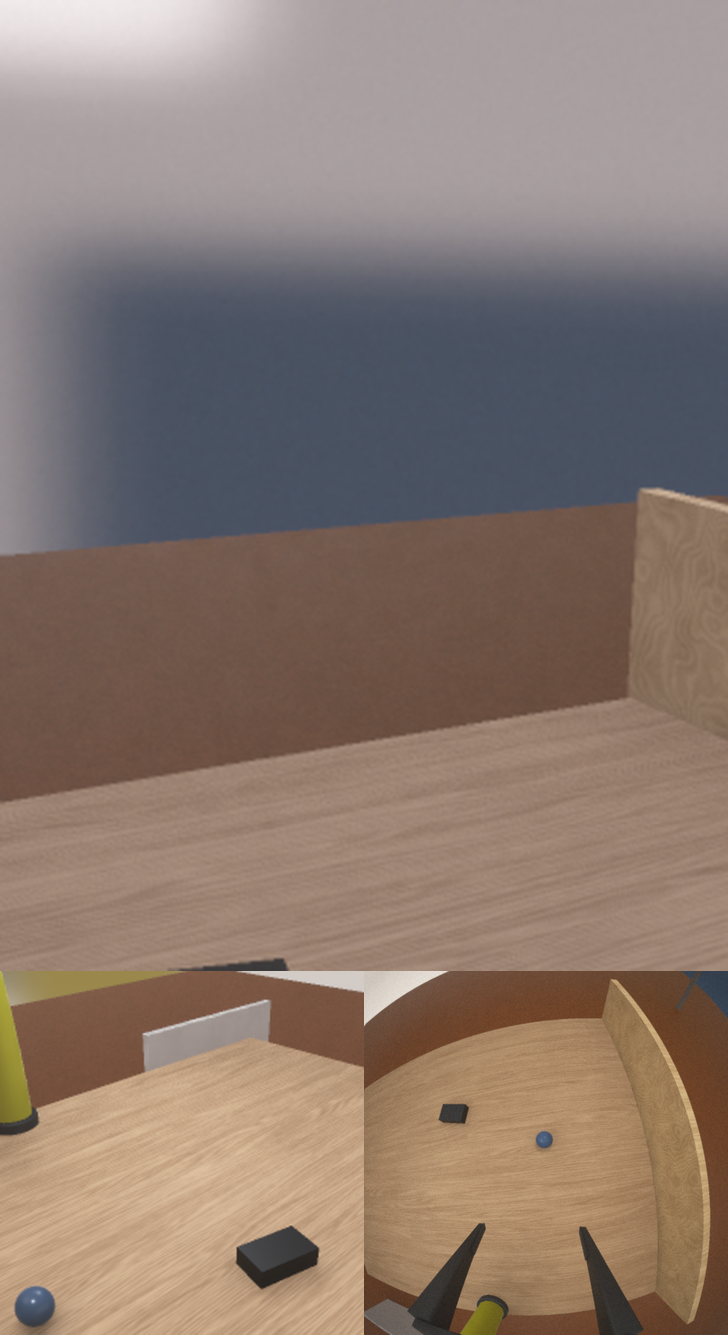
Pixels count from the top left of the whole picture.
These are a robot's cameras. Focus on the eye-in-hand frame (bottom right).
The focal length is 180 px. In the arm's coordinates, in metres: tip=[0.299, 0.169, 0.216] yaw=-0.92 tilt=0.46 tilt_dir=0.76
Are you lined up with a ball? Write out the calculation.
Ball: pixel (544, 1139)
Where the gripper would land: (547, 1198)
Offset right in the image ≈ -0.006 m
Offset up in the image ≈ 0.129 m
Image right, in the arm's axes = (cos(yaw), sin(yaw)) = (cos(-0.92), sin(-0.92)) = (0.606, -0.796)
Image up, in the arm's axes = (-sin(yaw), cos(yaw)) = (0.796, 0.606)
Move = offset right × image right + offset up × image up = -0.006 × (0.606, -0.796) + 0.129 × (0.796, 0.606) = (0.099, 0.083) m
New position = tip + move = (0.299, 0.169) + (0.099, 0.083) = (0.398, 0.252) m
Length of the move = √(0.099² + 0.083²) = 0.129 m
Lined up (within 0.02 m)? 0.129 ≥ 0.02, so no
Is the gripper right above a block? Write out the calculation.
Block: pixel (454, 1113)
Where the gripper would land: (547, 1198)
Offset right in the image ≈ -0.252 m
Offset up in the image ≈ 0.210 m
Image right, in the arm's axes = (cos(yaw), sin(yaw)) = (cos(-0.92), sin(-0.92)) = (0.606, -0.796)
Image up, in the arm's axes = (-sin(yaw), cos(yaw)) = (0.796, 0.606)
Move = offset right × image right + offset up × image up = -0.252 × (0.606, -0.796) + 0.210 × (0.796, 0.606) = (0.014, 0.328) m
New position = tip + move = (0.299, 0.169) + (0.014, 0.328) = (0.313, 0.497) m
Length of the move = √(0.014² + 0.328²) = 0.328 m
Lined up (within 0.02 m)? 0.328 ≥ 0.02, so no
